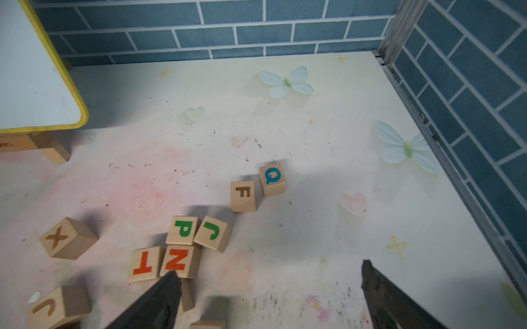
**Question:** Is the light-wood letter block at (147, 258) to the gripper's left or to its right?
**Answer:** Left

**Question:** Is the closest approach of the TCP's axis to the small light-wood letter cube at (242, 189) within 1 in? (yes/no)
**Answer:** No

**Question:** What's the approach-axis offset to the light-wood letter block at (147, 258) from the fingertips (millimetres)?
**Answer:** Roughly 72 mm

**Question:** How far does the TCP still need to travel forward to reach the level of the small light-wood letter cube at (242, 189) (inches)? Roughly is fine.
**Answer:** Roughly 5 in

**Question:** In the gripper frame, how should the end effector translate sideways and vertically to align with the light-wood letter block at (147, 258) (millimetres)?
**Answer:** Left by 126 mm, down by 78 mm

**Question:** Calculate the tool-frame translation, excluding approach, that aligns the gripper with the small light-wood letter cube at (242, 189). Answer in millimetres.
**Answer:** Left by 30 mm, down by 37 mm

